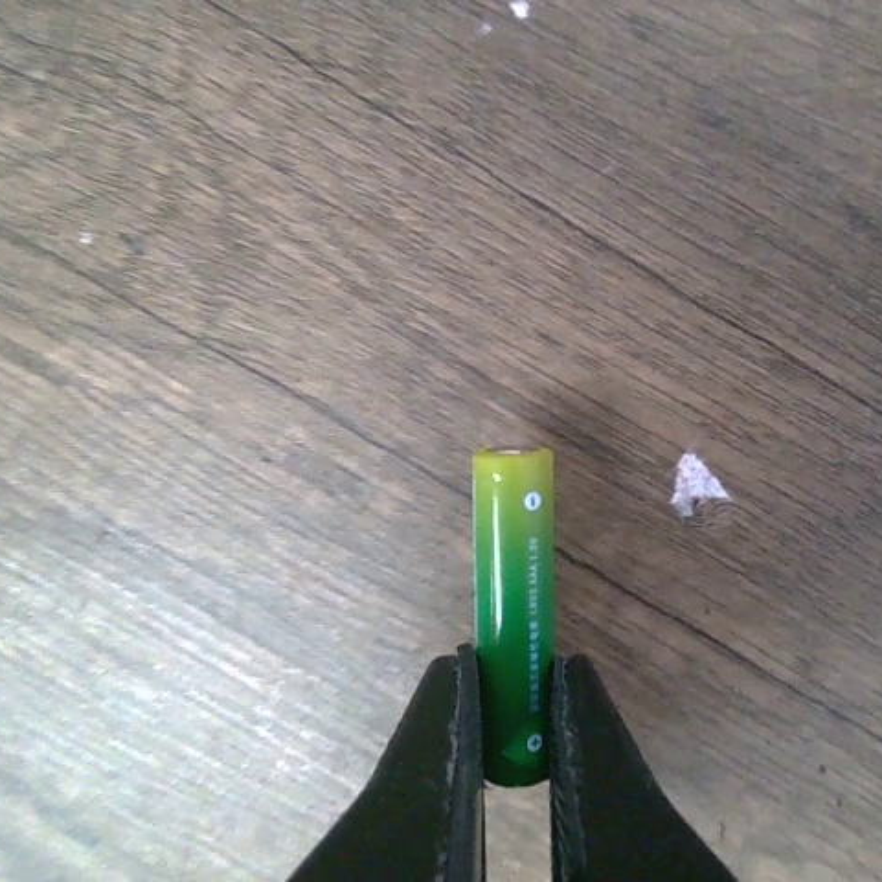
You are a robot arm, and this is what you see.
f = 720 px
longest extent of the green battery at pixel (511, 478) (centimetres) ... 4.1
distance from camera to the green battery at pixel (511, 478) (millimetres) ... 86
